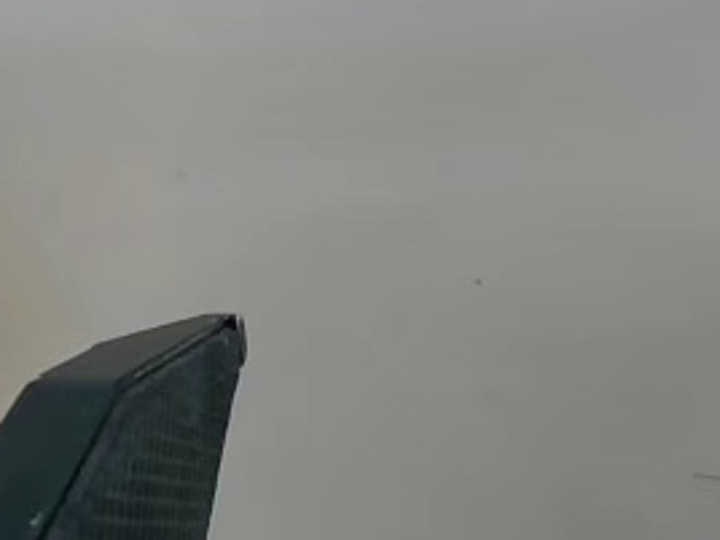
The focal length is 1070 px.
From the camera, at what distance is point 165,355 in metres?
0.09

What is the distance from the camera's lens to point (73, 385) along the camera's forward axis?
0.08 meters

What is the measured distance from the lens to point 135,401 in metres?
0.08

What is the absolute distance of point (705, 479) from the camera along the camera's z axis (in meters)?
0.14

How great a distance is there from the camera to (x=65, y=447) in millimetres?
72

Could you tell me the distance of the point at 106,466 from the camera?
2.85 inches

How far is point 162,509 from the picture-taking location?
0.264 ft

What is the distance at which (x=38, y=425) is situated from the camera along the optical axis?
0.08 m

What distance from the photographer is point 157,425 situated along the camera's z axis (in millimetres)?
82
